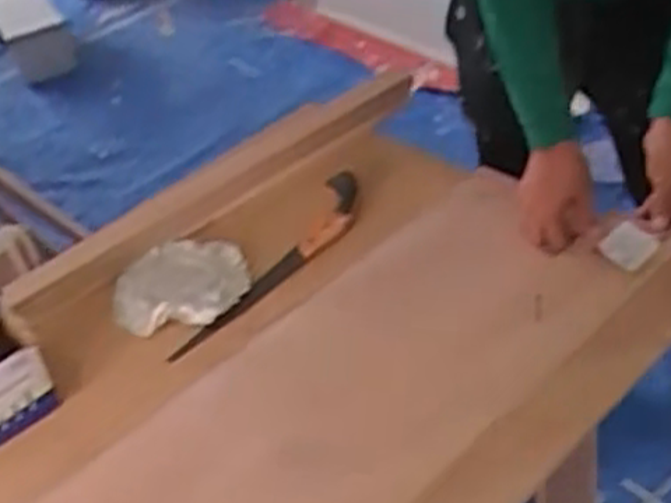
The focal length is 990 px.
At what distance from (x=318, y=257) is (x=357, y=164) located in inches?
7.48

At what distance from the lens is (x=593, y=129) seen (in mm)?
2388

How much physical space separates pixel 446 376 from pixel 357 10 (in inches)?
76.66

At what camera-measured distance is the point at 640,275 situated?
3.850 ft

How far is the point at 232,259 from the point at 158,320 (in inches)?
5.08

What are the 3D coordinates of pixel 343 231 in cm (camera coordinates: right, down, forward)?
(1.0, -2.7, 130.3)

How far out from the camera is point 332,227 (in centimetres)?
130.5

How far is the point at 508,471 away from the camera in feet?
3.170

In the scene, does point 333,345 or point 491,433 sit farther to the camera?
point 333,345

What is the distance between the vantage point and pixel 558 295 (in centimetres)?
114.7

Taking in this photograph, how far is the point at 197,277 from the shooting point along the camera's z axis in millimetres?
1265

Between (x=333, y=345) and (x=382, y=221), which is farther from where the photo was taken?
(x=382, y=221)

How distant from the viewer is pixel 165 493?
1.037m

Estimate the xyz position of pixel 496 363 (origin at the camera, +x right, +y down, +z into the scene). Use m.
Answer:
(0.175, 0.122, 1.070)

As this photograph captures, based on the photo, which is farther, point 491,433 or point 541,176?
point 541,176

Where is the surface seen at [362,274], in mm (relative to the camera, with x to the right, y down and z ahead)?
(34, 29, 1228)

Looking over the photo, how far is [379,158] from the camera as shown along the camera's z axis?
142.5cm

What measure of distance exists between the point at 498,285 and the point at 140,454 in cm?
45.4

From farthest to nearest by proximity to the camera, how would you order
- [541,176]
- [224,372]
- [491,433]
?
[541,176] > [224,372] > [491,433]

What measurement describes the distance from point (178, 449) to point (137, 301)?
237 millimetres

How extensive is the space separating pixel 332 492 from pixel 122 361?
0.344 metres

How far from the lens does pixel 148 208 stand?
1.469 metres

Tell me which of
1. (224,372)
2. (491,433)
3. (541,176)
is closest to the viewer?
(491,433)
